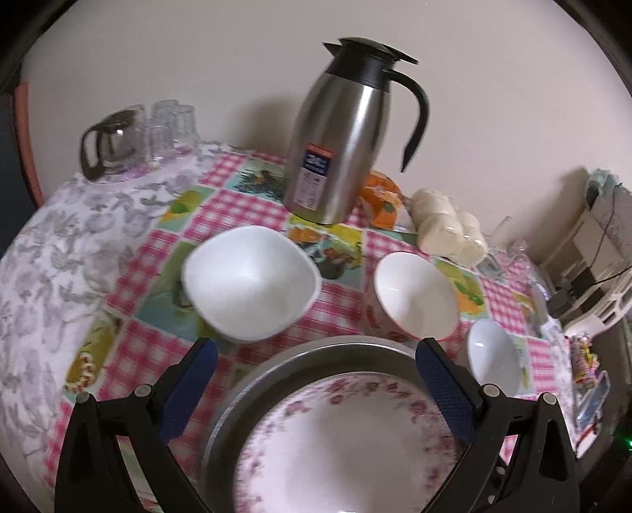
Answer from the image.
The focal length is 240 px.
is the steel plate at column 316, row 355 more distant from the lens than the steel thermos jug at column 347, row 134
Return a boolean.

False

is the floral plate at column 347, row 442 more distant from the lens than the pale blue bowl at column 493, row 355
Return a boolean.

False

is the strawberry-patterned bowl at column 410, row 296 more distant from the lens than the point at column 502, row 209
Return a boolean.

False

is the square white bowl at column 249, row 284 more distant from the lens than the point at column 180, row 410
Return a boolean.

True

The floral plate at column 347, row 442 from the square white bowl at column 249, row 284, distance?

~190 millimetres

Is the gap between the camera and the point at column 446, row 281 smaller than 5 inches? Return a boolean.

False

